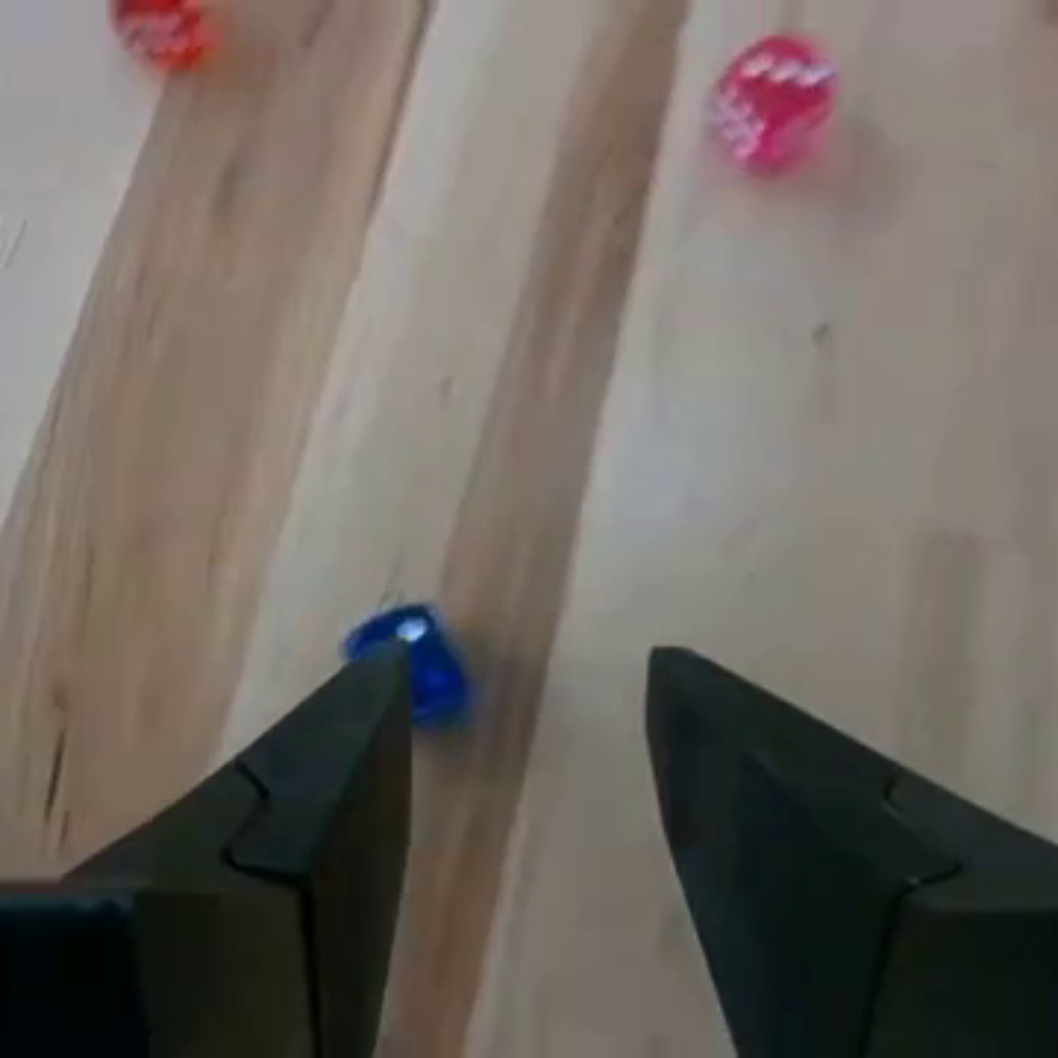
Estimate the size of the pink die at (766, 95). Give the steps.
True span: about 1.8 cm
Opposite edges: (733, 62), (812, 141)
Span in pixels = sqrt((812 - 733)^2 + (141 - 62)^2) = 112 px
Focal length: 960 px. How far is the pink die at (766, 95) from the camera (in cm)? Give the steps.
Depth = focal length * true span / span in pixels = 960 * 1.8 / 112 = 15.4 cm
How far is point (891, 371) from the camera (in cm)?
14.6
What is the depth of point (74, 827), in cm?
14.0
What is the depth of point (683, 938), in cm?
12.9
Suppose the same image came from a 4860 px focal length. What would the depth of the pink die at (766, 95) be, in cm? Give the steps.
Depth = focal length * true span / span in pixels = 4860 * 1.8 / 112 = 78.1 cm
